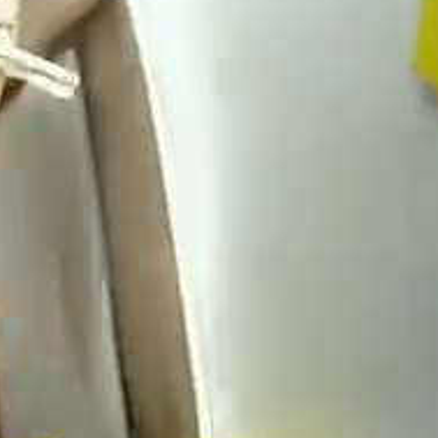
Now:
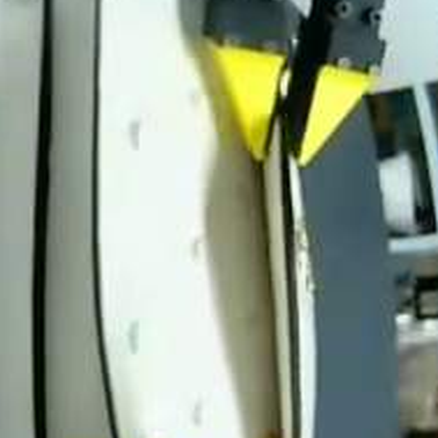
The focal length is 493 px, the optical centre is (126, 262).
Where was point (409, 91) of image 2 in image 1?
out of view
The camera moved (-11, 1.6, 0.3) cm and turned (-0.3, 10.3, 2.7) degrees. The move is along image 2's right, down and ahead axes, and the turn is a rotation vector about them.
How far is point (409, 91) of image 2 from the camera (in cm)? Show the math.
Match in image 1: out of view, so can't triangulate
Estimated depth ≈ 232.4 cm
